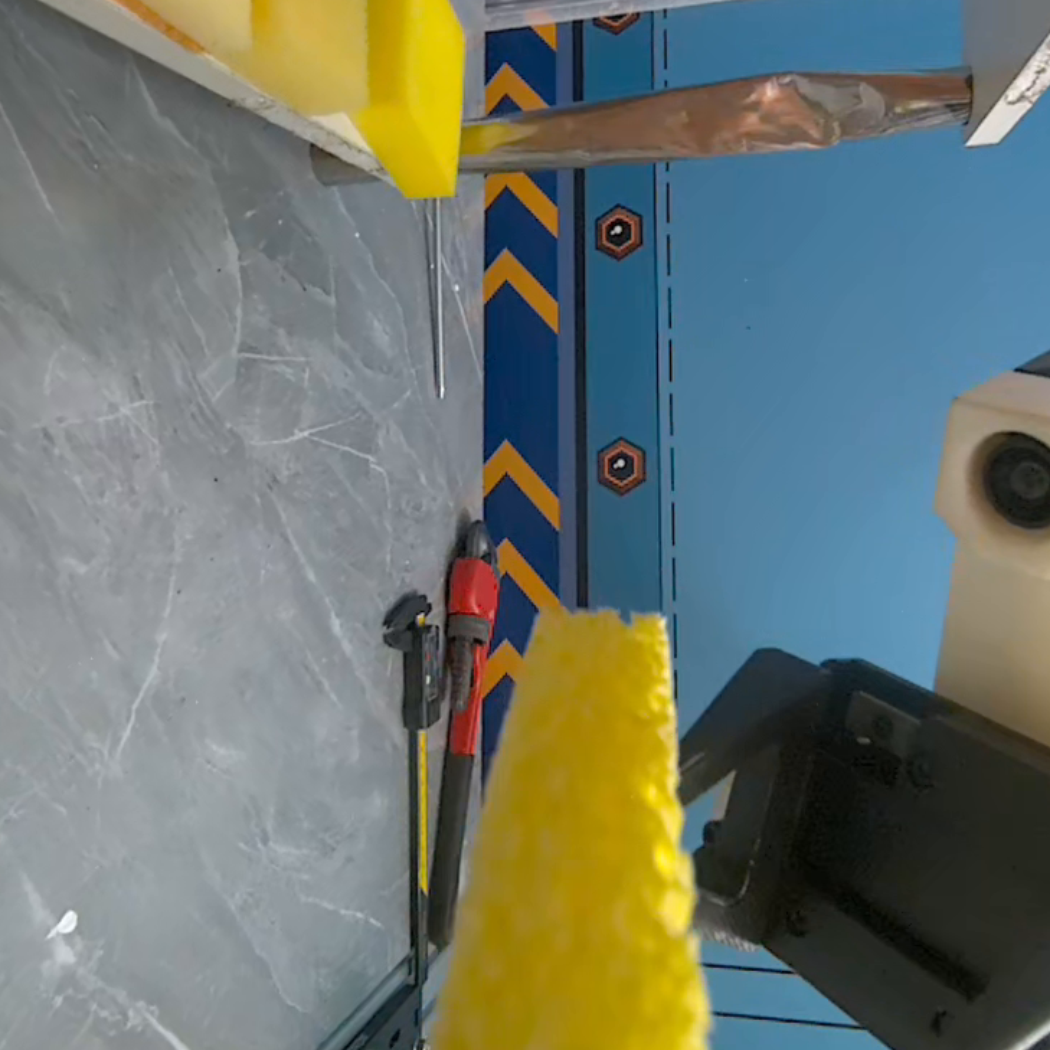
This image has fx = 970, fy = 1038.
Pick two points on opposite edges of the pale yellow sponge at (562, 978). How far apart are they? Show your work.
True size ≈ 1.9 cm
Edges: (448, 975), (703, 983)
Size in the image = √((703 - 448)² + (983 - 975)²) = 255 px
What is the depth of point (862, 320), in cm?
81.7
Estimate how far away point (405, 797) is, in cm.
62.4
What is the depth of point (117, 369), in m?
0.366
